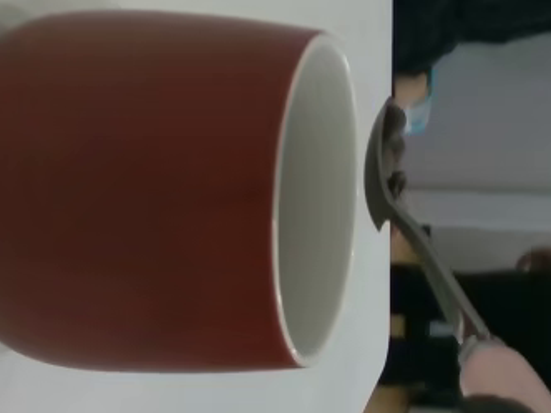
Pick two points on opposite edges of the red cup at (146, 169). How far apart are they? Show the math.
Physical span: about 8.7 cm
Endpoints: (146, 12), (146, 370)
Span in the image = 370 - 12 = 358 px
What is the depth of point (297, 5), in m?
0.54
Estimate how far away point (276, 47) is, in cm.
23.1
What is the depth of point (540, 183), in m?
1.58
